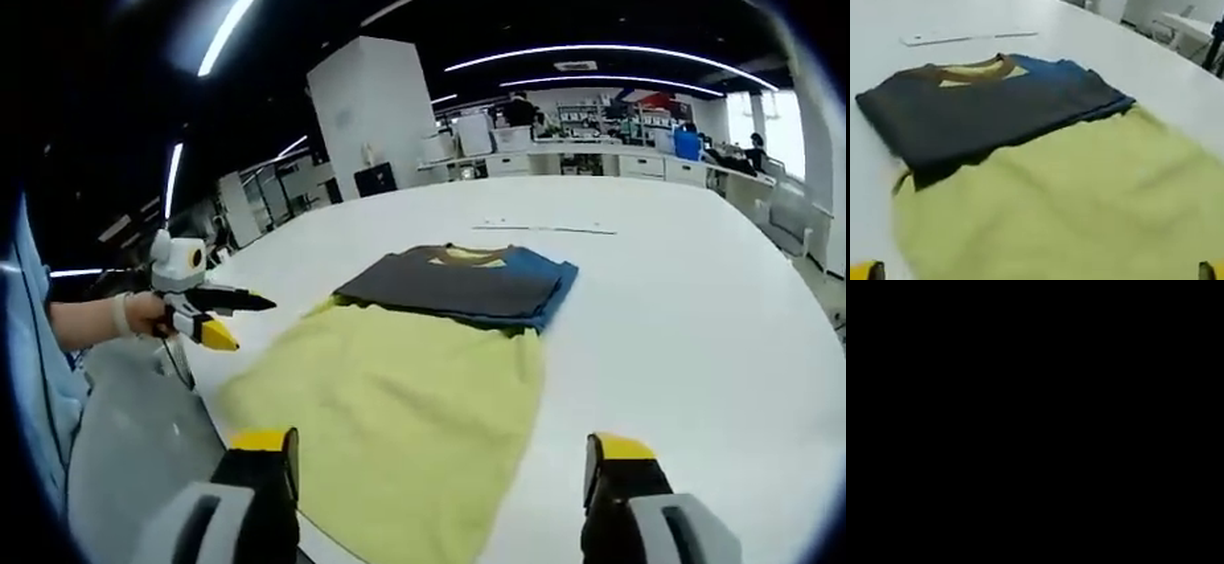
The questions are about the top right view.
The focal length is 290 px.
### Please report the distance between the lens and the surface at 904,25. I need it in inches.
Approx. 20.3 in

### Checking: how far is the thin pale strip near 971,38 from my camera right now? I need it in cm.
Approx. 50.4 cm

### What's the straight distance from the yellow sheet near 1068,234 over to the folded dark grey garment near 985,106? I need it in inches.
Approx. 6.6 in

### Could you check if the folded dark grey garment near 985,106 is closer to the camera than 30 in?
Yep

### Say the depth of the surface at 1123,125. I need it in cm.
Approx. 34.9 cm

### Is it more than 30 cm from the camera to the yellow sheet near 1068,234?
Nope

